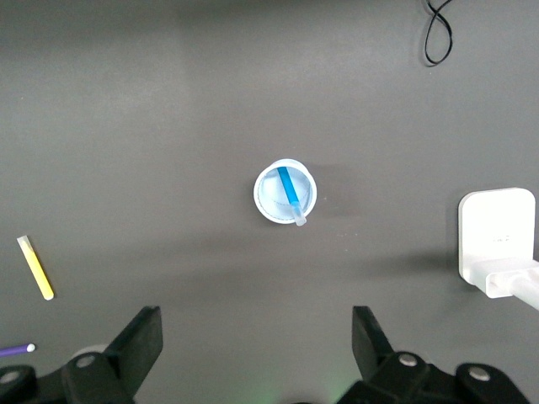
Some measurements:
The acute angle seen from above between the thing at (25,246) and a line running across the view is 72 deg.
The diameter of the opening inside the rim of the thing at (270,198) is 8.3 cm.
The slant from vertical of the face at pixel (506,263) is 1 deg.
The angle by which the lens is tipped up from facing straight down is 14 deg.
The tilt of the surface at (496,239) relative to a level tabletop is 2 deg.
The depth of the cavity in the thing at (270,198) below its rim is 8.9 cm.
